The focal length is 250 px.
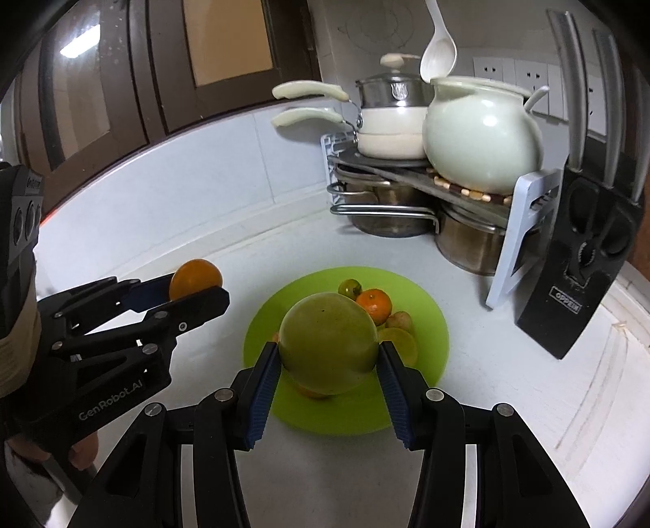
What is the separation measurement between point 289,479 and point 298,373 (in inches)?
5.59

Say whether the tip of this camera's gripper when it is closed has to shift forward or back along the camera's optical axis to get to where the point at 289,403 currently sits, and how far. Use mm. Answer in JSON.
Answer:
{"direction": "forward", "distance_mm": 78}

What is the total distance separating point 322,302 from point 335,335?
0.02m

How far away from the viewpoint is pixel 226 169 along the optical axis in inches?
16.53

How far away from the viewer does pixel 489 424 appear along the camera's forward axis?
6.0 cm

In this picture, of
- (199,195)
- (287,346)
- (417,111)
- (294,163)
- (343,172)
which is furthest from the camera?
(294,163)

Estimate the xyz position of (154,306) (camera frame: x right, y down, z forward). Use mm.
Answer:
(-117, 18, 138)

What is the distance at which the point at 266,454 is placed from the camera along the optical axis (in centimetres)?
18.2

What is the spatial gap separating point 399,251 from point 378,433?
28.3 cm

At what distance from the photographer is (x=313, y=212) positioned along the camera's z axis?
0.54 metres

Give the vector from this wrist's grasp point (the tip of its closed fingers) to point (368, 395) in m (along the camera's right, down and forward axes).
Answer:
(0.035, 0.070, 0.081)

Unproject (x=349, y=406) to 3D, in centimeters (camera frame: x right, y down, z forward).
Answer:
(1.9, 11.3, 20.2)

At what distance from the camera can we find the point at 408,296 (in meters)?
0.29

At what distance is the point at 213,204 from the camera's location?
44.4cm

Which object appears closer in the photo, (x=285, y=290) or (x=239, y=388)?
(x=239, y=388)

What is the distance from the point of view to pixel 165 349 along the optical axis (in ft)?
0.30

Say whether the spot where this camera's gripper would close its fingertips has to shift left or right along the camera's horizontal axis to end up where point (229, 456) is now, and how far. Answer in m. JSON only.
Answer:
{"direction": "left", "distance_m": 0.028}

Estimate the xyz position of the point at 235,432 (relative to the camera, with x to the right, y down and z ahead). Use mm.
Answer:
(-29, 47, 63)

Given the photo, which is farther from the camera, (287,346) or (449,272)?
(449,272)

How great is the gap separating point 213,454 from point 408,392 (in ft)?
0.21

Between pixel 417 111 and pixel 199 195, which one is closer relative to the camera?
pixel 417 111

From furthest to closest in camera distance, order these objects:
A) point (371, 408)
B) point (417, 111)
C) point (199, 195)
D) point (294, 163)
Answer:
point (294, 163) > point (199, 195) > point (417, 111) > point (371, 408)

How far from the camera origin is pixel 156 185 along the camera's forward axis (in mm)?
366

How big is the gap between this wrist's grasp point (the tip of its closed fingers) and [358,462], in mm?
126

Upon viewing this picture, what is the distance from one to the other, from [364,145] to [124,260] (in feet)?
1.72

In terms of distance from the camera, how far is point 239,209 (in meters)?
0.47

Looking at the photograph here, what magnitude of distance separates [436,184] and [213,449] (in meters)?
0.32
